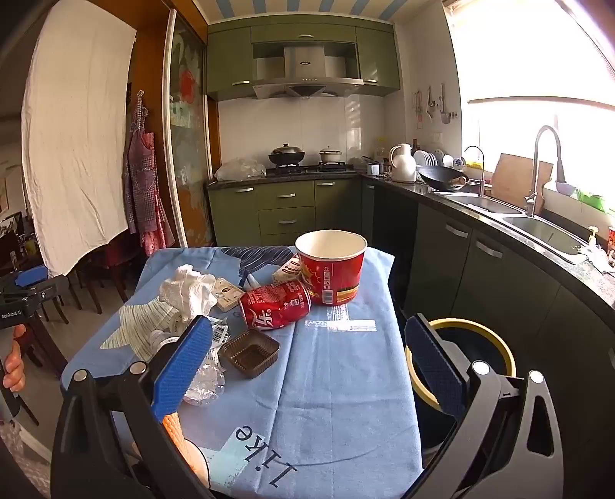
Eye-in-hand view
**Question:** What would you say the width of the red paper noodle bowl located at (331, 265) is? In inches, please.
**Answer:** 4.2

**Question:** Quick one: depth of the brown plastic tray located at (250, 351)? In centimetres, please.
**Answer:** 31.8

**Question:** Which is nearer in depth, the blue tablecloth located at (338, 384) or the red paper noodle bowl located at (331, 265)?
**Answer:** blue tablecloth

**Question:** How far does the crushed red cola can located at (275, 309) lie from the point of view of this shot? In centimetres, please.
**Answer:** 35.8

